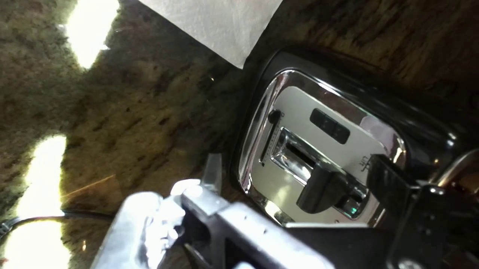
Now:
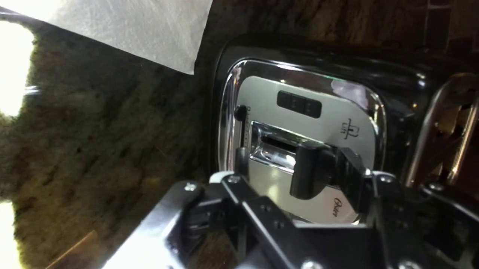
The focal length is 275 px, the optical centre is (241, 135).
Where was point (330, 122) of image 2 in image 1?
[353, 152]
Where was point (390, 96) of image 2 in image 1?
[416, 145]
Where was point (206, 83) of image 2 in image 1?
[251, 78]
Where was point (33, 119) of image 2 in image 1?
[99, 74]
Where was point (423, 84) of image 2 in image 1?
[452, 144]
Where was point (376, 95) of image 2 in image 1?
[402, 141]
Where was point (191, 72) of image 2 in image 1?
[241, 66]
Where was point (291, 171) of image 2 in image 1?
[303, 182]
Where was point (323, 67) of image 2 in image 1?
[362, 99]
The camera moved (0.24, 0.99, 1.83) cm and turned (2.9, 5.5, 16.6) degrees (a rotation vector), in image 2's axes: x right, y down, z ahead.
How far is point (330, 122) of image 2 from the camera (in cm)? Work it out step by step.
Same point in image 1: (353, 152)
Lens distortion: small
Without the rotation = (353, 152) rotated by (-2.9, -5.5, -16.6) degrees = (326, 137)
Disparity in y = 137 − 122 = 15 px
Pixels from centre = 137 − 135 = 2 px
Depth = (focal length × move down − pixels from centre × move ahead) ÷ disparity = (275 × 0.99 − 2 × 1.83) ÷ 15 = (272.25 − 3.66) ÷ 15 = 268.59 ÷ 15 = 17.9 cm
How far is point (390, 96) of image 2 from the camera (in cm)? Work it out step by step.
Same point in image 1: (416, 145)
Lens distortion: small
Without the rotation = (416, 145) rotated by (-2.9, -5.5, -16.6) degrees = (379, 114)
Disparity in y = 114 − 96 = 18 px
Pixels from centre = 114 − 135 = -21 px
Depth = (focal length × move down − pixels from centre × move ahead) ÷ disparity = (275 × 0.99 − (-21) × 1.83) ÷ 18 = (272.25 − (-38.43)) ÷ 18 = 310.68 ÷ 18 = 17.3 cm
